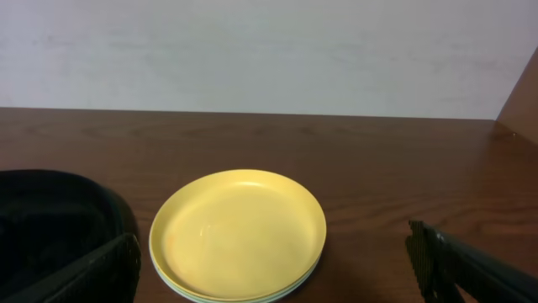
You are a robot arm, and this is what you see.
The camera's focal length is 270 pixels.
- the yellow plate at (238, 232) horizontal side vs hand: left
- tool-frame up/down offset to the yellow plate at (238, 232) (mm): down by 142
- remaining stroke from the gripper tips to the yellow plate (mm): 171
